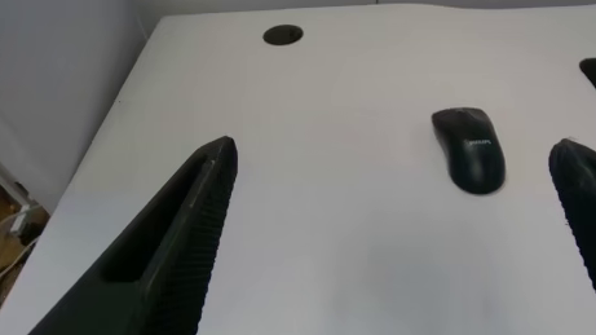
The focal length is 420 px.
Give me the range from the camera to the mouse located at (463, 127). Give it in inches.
16.4 in

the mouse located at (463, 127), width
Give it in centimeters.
4.9 cm

